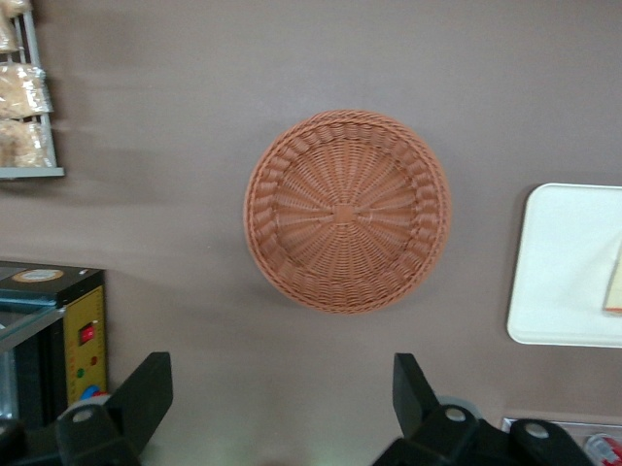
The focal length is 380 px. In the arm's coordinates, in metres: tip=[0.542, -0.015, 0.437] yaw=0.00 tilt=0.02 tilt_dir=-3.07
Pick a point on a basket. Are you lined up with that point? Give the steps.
Basket: pixel (347, 211)
Spot straight below the gripper: (309, 225)
Offset right in the image ≈ 0.059 m
Offset up in the image ≈ 0.022 m
Image right, in the arm's axes = (cos(yaw), sin(yaw)) = (cos(0.00), sin(0.00)) = (1.000, 0.000)
Image up, in the arm's axes = (-sin(yaw), cos(yaw)) = (0.000, 1.000)
Move = offset right × image right + offset up × image up = 0.059 × (1.000, 0.000) + 0.022 × (0.000, 1.000) = (0.059, 0.022) m
New position = tip + move = (0.542, -0.015) + (0.059, 0.022) = (0.601, 0.007) m
Distance to move = √(0.059² + 0.022²) = 0.063 m
Lined up (within 0.02 m)? 0.063 ≥ 0.02, so no
